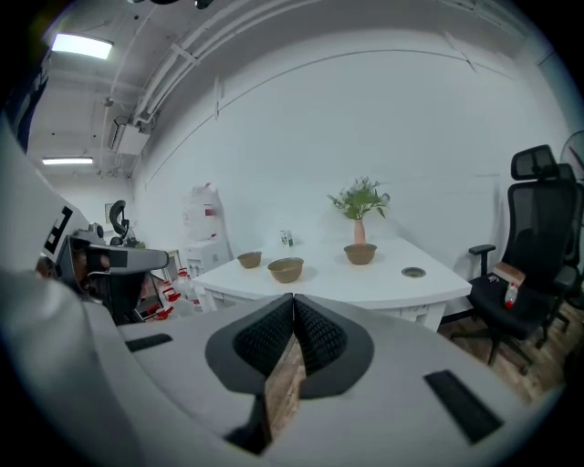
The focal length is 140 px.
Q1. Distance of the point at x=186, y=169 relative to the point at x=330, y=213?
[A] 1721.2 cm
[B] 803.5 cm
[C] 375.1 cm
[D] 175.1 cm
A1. [D]

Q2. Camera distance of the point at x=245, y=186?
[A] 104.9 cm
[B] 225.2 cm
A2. [A]

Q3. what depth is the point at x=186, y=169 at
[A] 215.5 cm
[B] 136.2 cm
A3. [B]

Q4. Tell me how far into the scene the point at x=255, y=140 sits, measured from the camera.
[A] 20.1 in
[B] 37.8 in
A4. [B]

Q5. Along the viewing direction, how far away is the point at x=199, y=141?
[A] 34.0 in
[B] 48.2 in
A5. [B]

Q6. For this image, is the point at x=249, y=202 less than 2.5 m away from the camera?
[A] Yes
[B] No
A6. [A]

